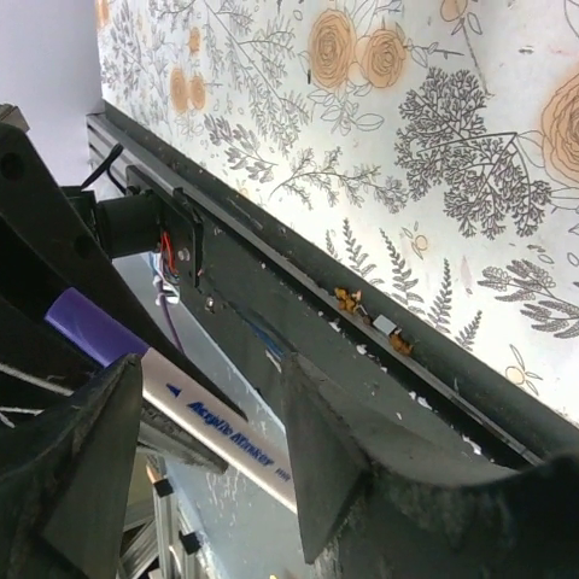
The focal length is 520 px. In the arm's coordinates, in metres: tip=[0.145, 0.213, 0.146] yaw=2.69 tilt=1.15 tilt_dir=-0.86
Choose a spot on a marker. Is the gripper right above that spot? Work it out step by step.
Marker: pixel (75, 316)
Where the gripper would land: (537, 264)
Error right in the picture ≈ -0.023 m
Error up in the picture ≈ 0.011 m (as if seen from straight overhead; perspective puts the point's pixel below the landing spot)
Picture right, in the arm's axes = (cos(yaw), sin(yaw)) = (cos(2.69), sin(2.69)) = (-0.900, 0.436)
Picture up, in the arm's axes = (-sin(yaw), cos(yaw)) = (-0.436, -0.900)
Move = error right * picture right + error up * picture up = -0.023 * (-0.900, 0.436) + 0.011 * (-0.436, -0.900) = (0.016, -0.020) m
Goal = tip + move = (0.145, 0.213) + (0.016, -0.020) = (0.161, 0.193) m
Length of the move = sqrt(0.016^2 + (-0.020)^2) = 0.026 m
Lined up (within 0.02 m)? 0.026 >= 0.02, so no
